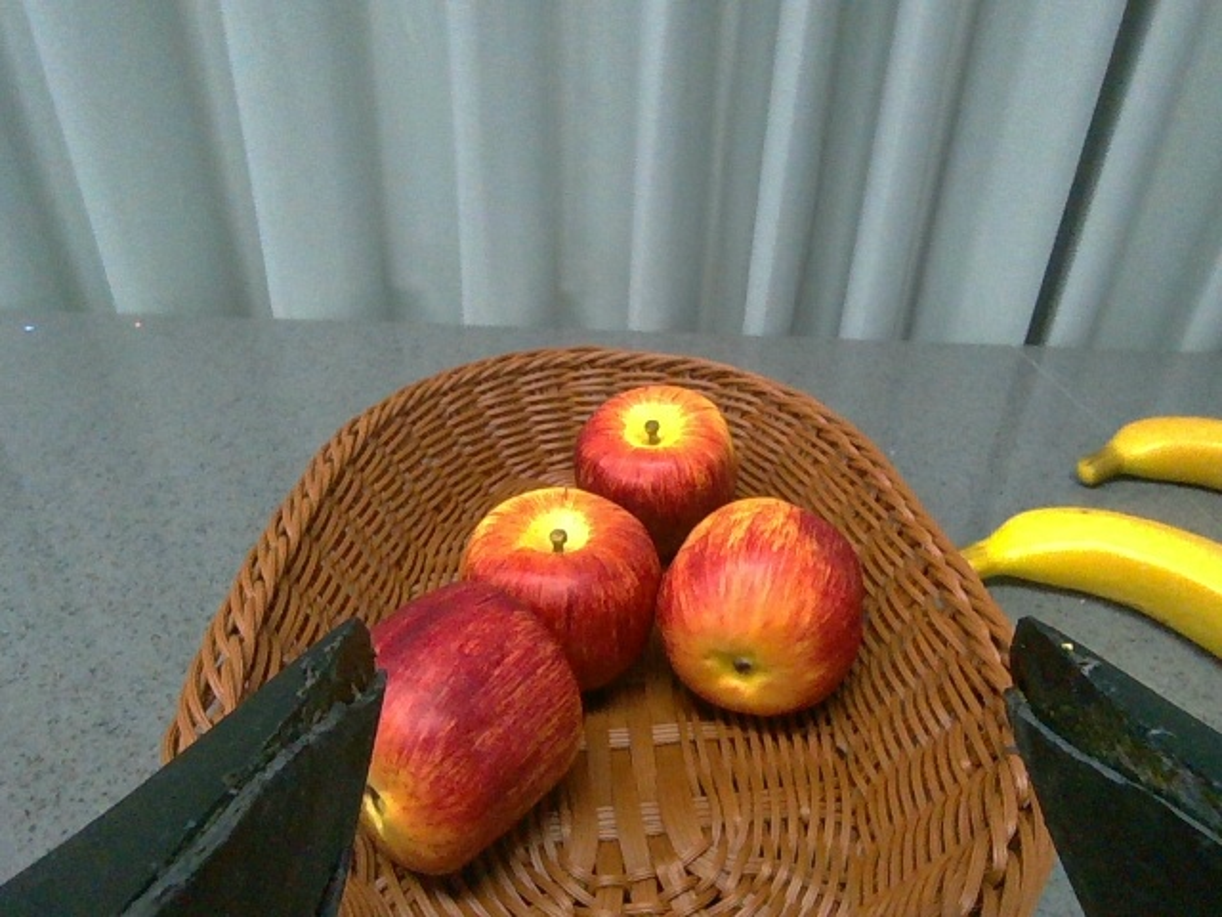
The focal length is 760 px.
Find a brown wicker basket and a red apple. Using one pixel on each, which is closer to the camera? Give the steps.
Brown wicker basket: pixel (884, 801), depth ≈ 22.5 cm
Red apple: pixel (562, 549), depth ≈ 25.5 cm
Depths: 22.5 < 25.5
Answer: brown wicker basket
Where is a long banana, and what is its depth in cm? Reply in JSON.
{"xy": [1156, 568], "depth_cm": 32.4}
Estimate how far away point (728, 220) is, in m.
0.625
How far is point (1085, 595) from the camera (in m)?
0.352
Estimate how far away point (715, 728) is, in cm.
26.2
